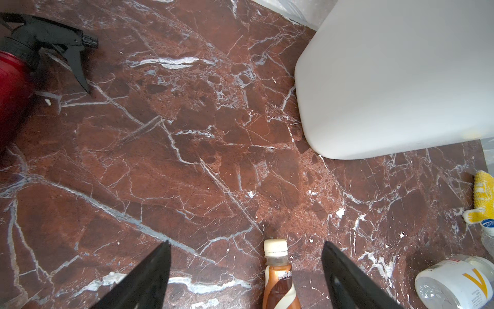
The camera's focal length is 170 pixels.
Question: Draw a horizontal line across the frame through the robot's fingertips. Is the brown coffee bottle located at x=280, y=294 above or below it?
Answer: In the frame, the brown coffee bottle located at x=280, y=294 is below the robot's fingertips.

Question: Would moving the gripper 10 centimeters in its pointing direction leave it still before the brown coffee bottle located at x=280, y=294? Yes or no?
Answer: No.

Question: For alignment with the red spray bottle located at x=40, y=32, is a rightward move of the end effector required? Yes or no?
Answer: No.

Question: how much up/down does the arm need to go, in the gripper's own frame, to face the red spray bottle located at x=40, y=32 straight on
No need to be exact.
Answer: In the eye-in-hand camera, the up/down gap between the gripper's aim and the red spray bottle located at x=40, y=32 is 11 centimeters up.

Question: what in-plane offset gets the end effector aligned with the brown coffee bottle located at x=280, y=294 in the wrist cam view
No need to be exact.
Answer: Centering the claw on the brown coffee bottle located at x=280, y=294 means moving it 4 centimeters to the right and 15 centimeters down.

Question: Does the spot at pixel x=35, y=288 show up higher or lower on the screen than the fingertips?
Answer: In the camera image, the spot at pixel x=35, y=288 appears lower than the fingertips.

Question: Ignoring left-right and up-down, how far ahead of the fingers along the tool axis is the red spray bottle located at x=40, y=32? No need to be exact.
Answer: In the gripper's forward direction, the gap from the tips to the red spray bottle located at x=40, y=32 measures 18 centimeters.

